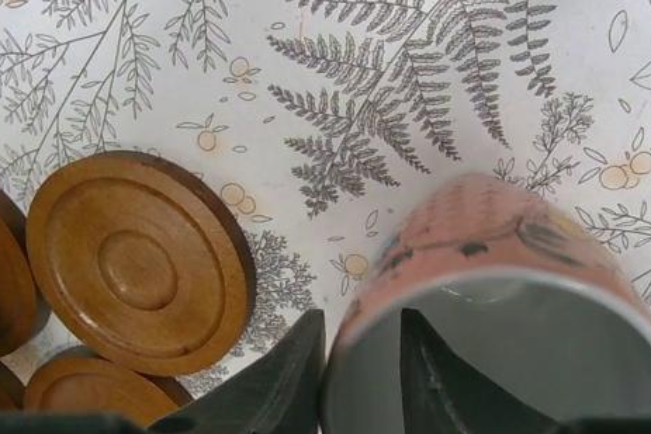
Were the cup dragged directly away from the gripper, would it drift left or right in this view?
Right.
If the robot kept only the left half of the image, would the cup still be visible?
No.
